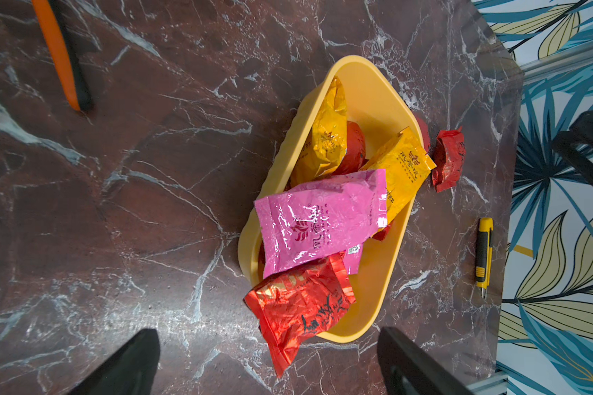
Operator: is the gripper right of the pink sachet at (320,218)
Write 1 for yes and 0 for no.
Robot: 0
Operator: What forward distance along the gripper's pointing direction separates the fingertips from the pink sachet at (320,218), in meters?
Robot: about 0.085 m
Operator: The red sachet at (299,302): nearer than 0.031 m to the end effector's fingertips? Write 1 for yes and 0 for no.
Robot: 0
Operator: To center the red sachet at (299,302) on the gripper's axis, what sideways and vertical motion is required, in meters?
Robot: right: 0.022 m / down: 0.043 m
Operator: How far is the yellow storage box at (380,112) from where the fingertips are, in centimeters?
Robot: about 27.2 cm
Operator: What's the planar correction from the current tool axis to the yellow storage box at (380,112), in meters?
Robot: right: 0.134 m / up: 0.056 m
